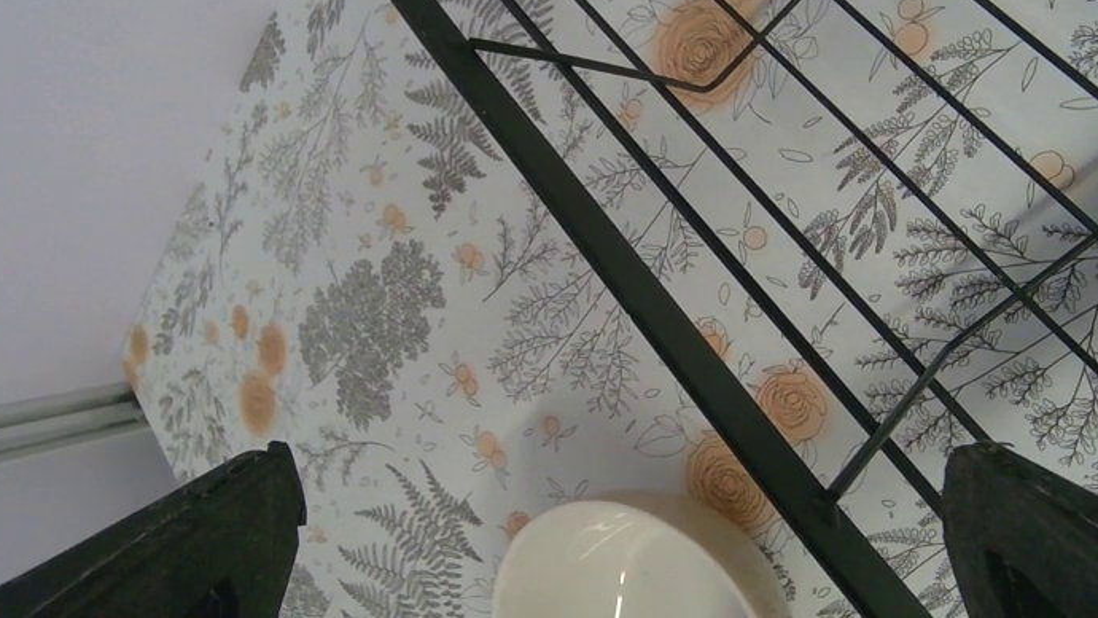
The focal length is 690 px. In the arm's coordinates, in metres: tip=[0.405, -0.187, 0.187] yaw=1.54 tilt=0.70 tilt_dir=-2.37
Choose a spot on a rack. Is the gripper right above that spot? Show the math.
Rack: at (805, 499)
Spot straight below the gripper: (875, 338)
Offset right in the picture: about 0.018 m (measured parallel to the ground, though from here the point appears left of the landing spot)
Offset up in the picture: about -0.006 m
Picture right, in the arm's axes = (cos(yaw), sin(yaw)) = (cos(1.54), sin(1.54)) = (0.031, 1.000)
Picture up, in the arm's axes = (-sin(yaw), cos(yaw)) = (-1.000, 0.031)
Move = offset right * picture right + offset up * picture up = 0.018 * (0.031, 1.000) + (-0.006) * (-1.000, 0.031) = (0.007, 0.018) m
New position = tip + move = (0.405, -0.187) + (0.007, 0.018) = (0.412, -0.169) m
Distance to move = sqrt(0.007^2 + 0.018^2) = 0.019 m
Lined up (within 0.02 m)? 0.019 < 0.02, so yes
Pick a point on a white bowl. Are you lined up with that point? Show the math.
White bowl: at (627, 555)
Spot straight below the gripper: (875, 338)
Offset right in the picture: about -0.095 m
Offset up in the picture: about -0.092 m
Picture right, in the arm's axes = (cos(yaw), sin(yaw)) = (cos(1.54), sin(1.54)) = (0.031, 1.000)
Picture up, in the arm's axes = (-sin(yaw), cos(yaw)) = (-1.000, 0.031)
Move = offset right * picture right + offset up * picture up = -0.095 * (0.031, 1.000) + (-0.092) * (-1.000, 0.031) = (0.089, -0.098) m
New position = tip + move = (0.405, -0.187) + (0.089, -0.098) = (0.494, -0.285) m
Distance to move = sqrt(0.089^2 + (-0.098)^2) = 0.132 m
Lined up (within 0.02 m)? 0.132 >= 0.02, so no
